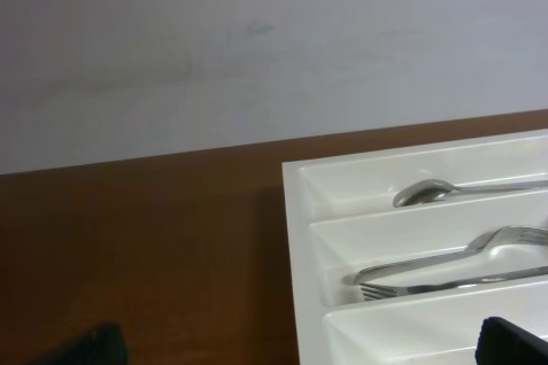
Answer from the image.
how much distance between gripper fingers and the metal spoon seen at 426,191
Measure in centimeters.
36.2 cm

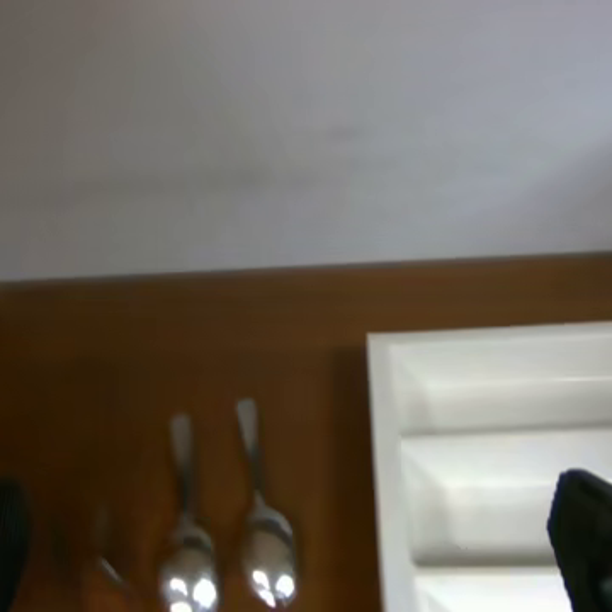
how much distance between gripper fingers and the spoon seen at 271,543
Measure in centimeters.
33.3 cm

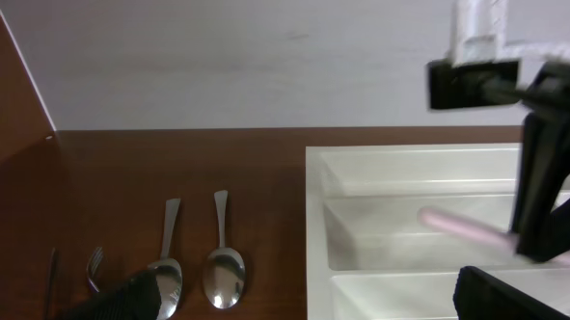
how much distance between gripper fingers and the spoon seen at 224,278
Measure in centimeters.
22.3 cm

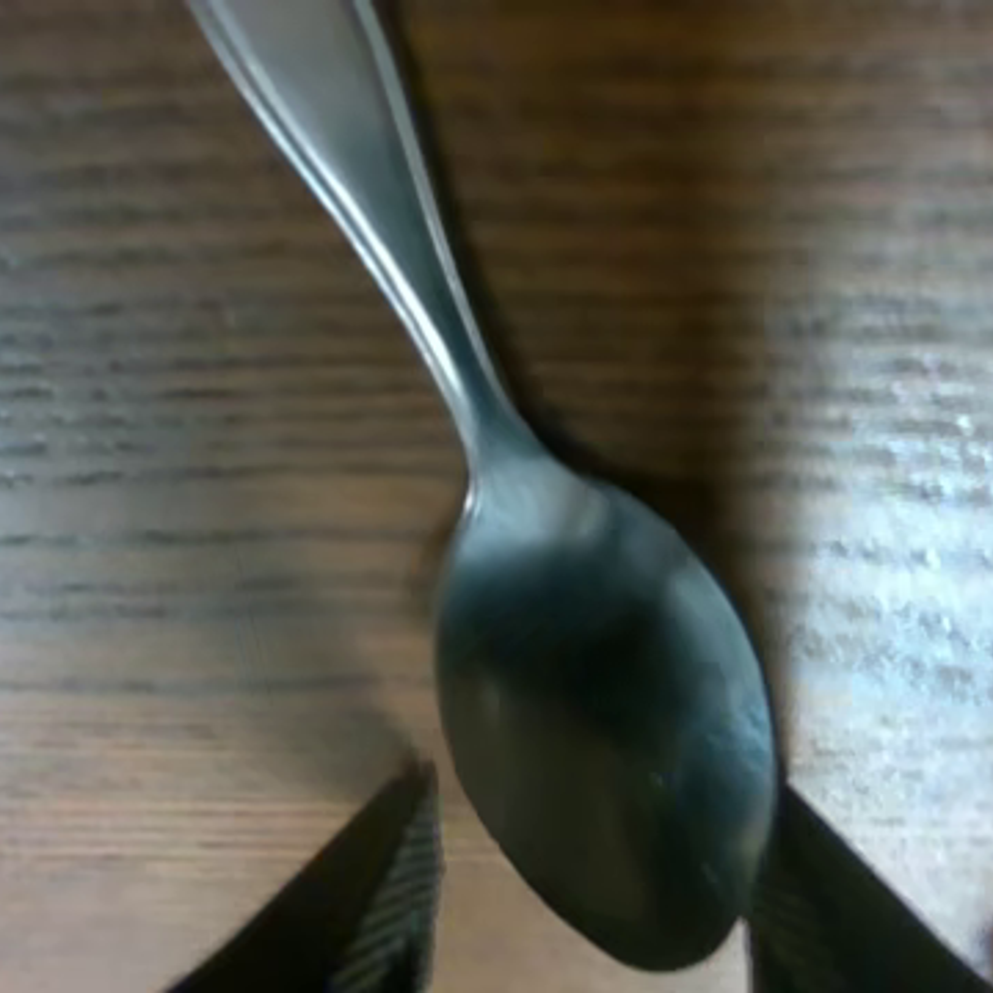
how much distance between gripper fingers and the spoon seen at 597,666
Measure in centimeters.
2.9 cm

